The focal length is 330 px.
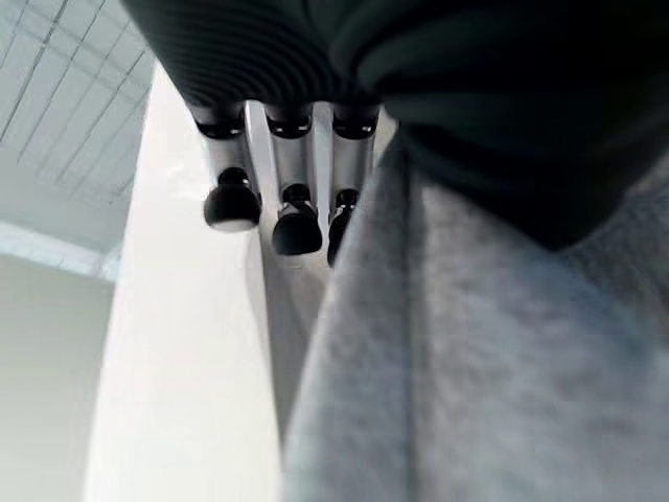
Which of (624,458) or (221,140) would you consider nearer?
(624,458)

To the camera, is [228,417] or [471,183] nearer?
[471,183]

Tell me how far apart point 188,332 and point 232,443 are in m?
0.053

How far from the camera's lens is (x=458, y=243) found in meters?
0.076

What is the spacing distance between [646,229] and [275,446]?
0.135 metres

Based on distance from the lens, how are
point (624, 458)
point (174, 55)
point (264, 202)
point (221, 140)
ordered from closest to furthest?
point (624, 458)
point (174, 55)
point (221, 140)
point (264, 202)

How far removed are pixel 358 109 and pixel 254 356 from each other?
3.71 inches

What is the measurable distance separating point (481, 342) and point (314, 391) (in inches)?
1.41

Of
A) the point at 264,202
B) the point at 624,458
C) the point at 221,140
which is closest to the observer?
the point at 624,458

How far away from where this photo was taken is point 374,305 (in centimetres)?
7.4

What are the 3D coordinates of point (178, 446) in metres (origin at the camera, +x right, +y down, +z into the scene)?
(-0.063, 0.068, 0.126)

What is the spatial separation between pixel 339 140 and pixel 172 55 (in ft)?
0.168

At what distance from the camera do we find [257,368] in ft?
0.405

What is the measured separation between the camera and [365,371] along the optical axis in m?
0.062

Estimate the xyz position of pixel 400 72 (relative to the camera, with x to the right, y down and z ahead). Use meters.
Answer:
(0.011, -0.037, 0.061)

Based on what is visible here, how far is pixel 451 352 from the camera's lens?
0.066 meters

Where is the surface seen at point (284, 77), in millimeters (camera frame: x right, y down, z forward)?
(-13, -45, 76)

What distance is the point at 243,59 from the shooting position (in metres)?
0.080

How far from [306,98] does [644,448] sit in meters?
0.096

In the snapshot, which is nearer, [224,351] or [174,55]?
[174,55]

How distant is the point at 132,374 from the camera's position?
149 millimetres

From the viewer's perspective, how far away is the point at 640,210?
3.93 inches

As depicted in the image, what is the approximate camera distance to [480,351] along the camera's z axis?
2.65 inches
